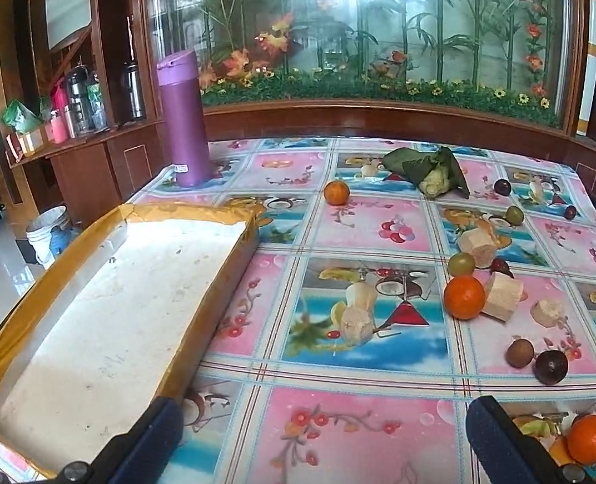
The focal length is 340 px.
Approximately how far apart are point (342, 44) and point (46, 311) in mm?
1305

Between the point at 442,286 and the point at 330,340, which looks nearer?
the point at 330,340

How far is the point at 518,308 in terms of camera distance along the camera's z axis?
0.254 metres

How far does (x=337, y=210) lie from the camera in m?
0.418

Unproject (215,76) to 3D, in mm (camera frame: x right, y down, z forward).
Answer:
(-346, -703, 1288)

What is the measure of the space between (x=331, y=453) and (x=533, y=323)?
20.5 centimetres

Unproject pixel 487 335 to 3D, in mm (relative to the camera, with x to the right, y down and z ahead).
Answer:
(150, 70, 233)

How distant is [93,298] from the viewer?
30.2 cm

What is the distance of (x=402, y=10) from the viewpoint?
1056 mm

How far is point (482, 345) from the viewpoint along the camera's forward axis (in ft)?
0.737

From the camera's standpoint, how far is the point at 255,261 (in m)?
0.333

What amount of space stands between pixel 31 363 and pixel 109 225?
0.585ft

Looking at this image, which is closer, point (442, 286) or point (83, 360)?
point (83, 360)

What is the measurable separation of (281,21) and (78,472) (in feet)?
4.650

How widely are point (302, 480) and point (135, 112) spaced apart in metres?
1.697

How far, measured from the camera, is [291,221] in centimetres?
40.0

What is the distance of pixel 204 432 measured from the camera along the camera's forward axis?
183 mm

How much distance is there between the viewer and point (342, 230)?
375mm

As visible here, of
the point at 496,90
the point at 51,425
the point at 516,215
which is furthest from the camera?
the point at 496,90

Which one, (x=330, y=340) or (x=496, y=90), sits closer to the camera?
(x=330, y=340)

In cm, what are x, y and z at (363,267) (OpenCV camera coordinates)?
(6.1, 2.3, 31.4)

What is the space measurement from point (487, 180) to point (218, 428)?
51.3 centimetres

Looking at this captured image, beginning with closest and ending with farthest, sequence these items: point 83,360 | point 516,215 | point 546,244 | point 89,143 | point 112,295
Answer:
point 83,360 → point 112,295 → point 546,244 → point 516,215 → point 89,143
